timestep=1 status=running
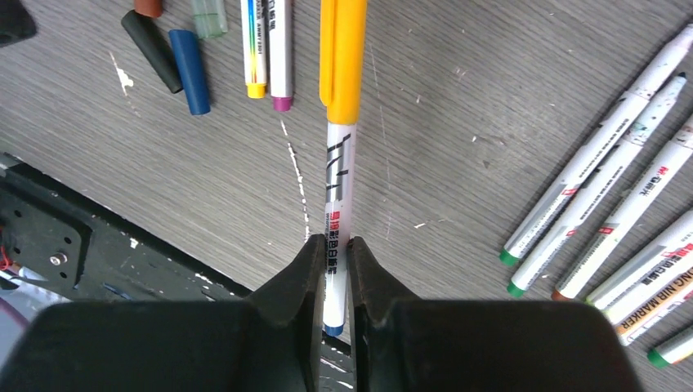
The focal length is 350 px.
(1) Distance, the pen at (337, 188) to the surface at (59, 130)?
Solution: ~0.212 meters
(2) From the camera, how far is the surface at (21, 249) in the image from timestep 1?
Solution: It's about 0.275 meters away.
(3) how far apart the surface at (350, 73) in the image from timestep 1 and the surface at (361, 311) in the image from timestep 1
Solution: They're about 0.072 meters apart.
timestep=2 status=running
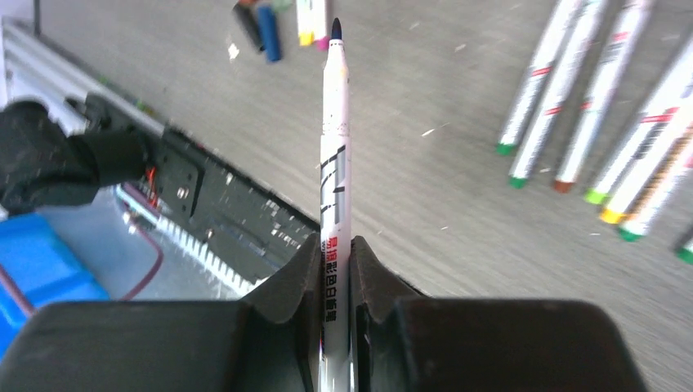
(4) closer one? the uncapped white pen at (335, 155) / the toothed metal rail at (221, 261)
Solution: Pretty sure it's the uncapped white pen.
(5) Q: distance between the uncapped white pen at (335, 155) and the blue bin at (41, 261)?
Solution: About 0.616 meters apart.
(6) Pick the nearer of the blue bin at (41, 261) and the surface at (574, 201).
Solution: The surface at (574, 201) is in front.
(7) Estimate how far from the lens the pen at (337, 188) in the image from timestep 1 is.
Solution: Approximately 0.128 meters.
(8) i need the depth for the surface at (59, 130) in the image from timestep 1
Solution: The surface at (59, 130) in the image from timestep 1 sits about 0.227 meters away.
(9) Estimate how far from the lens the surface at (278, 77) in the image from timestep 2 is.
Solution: Close to 0.299 meters.
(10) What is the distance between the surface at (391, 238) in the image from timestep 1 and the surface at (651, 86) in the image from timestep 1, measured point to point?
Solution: ~0.140 meters
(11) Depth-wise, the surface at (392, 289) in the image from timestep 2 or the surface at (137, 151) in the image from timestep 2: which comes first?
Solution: The surface at (392, 289) in the image from timestep 2 is closest.
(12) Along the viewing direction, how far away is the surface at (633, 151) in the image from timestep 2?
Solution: 0.191 meters from the camera.
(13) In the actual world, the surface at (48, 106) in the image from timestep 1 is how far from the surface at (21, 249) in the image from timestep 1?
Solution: Estimated: 0.131 meters.
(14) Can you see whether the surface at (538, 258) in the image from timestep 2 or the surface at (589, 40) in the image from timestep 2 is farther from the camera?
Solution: I'd go with the surface at (538, 258) in the image from timestep 2.
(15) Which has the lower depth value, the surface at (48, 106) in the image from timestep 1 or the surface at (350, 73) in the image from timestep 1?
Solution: The surface at (350, 73) in the image from timestep 1, it seems.
